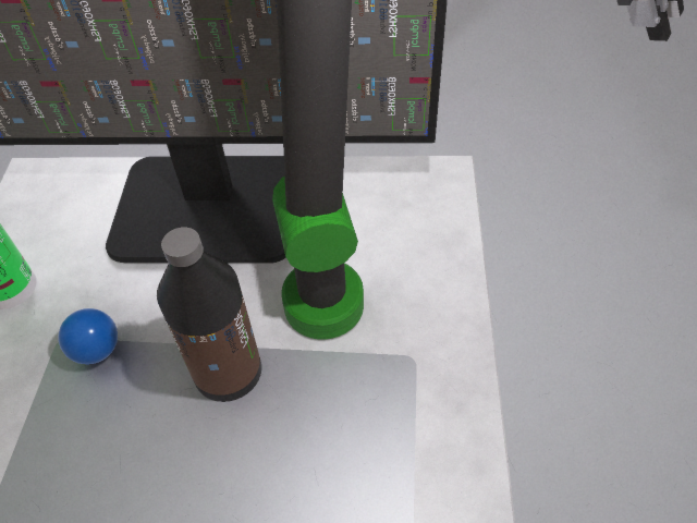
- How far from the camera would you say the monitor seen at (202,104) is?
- 698 millimeters
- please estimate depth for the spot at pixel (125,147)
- 2014 millimeters
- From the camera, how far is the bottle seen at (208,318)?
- 560 millimeters
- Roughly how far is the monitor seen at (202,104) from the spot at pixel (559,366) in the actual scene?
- 1103 millimeters
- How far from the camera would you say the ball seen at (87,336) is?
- 666 millimeters
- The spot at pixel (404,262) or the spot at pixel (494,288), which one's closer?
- the spot at pixel (404,262)
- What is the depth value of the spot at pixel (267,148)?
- 1988 millimeters
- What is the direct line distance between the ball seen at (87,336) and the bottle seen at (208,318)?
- 178 millimeters
